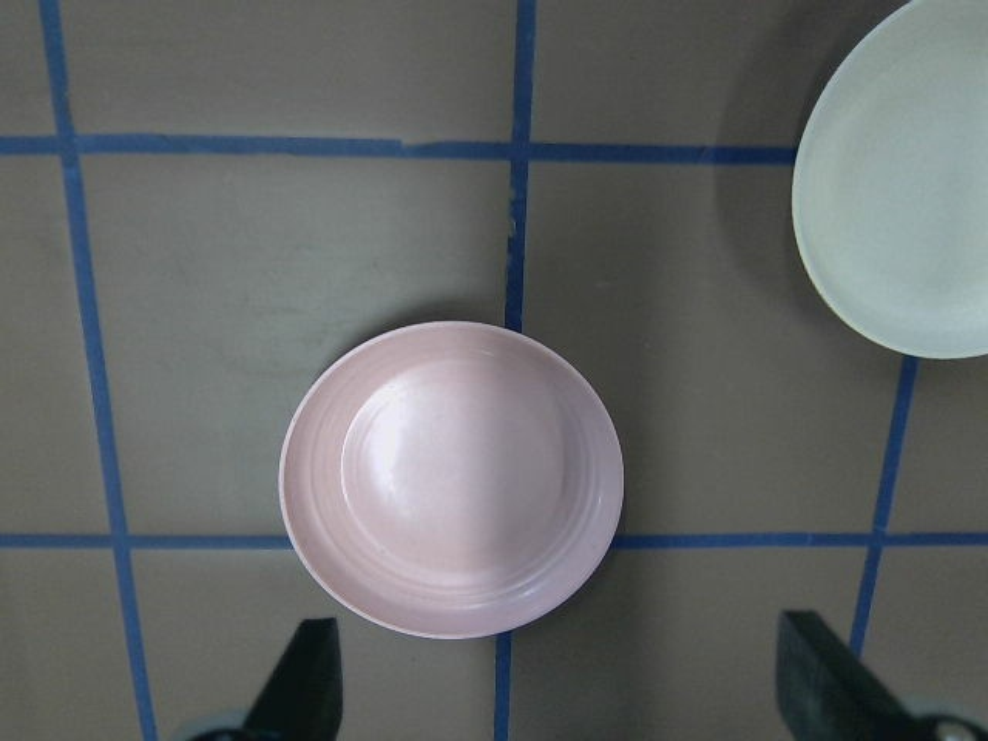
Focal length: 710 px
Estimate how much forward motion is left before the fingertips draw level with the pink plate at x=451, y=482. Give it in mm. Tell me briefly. About 285 millimeters.
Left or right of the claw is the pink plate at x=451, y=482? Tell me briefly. My answer: left.
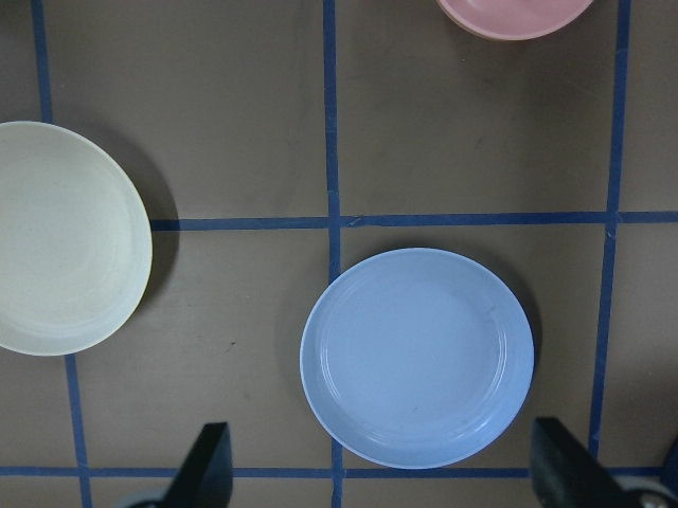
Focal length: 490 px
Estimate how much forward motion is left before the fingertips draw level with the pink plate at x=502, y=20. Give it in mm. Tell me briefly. About 242 millimeters.
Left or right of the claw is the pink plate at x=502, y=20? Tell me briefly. My answer: right.
